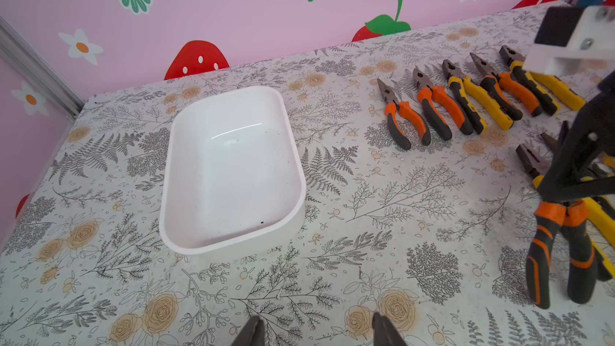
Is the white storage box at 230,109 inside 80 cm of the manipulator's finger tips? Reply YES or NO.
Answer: YES
